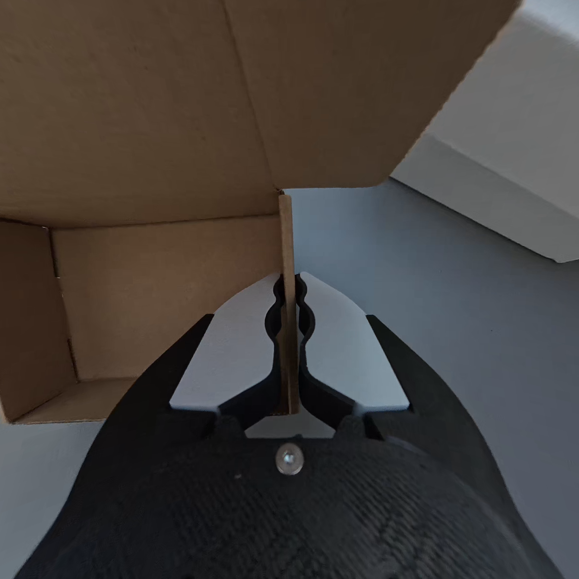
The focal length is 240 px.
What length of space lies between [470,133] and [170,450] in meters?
0.170

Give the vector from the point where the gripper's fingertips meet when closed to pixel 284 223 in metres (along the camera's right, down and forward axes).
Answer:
(-0.003, -0.021, -0.039)

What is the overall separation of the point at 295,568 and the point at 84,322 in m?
0.175

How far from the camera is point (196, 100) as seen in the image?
0.051m

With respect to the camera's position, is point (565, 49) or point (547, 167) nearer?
point (565, 49)

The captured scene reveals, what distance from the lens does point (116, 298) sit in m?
0.151

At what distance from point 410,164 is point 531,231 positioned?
0.091m

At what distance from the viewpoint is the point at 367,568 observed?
0.037 meters

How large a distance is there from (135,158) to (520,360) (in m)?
0.244

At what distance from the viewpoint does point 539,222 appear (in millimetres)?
150

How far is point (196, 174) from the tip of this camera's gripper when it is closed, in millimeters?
76

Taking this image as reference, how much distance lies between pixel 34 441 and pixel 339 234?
0.802 ft

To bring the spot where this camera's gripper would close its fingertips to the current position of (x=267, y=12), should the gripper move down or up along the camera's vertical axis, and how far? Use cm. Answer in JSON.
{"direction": "up", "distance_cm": 3.0}

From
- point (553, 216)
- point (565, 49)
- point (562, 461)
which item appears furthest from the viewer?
point (562, 461)

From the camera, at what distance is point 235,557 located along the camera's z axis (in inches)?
1.51

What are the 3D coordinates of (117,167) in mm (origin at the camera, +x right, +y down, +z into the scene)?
(-55, -39, 77)

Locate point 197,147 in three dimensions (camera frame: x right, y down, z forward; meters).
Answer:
(-0.026, -0.040, 0.068)

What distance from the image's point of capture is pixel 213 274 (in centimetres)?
14.9

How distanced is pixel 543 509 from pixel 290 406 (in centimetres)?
18.5

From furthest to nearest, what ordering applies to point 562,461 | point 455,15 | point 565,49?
point 562,461, point 565,49, point 455,15

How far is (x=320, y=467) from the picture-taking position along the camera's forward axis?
4.9 centimetres

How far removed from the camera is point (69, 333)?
0.154 metres

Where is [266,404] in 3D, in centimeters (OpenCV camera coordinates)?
(-0.7, 3.5, 7.3)

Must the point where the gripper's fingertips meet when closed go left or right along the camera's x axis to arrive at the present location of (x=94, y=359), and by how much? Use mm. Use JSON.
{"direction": "left", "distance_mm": 126}

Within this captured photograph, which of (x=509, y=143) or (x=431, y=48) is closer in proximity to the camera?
(x=431, y=48)

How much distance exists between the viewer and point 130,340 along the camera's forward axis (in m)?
0.154
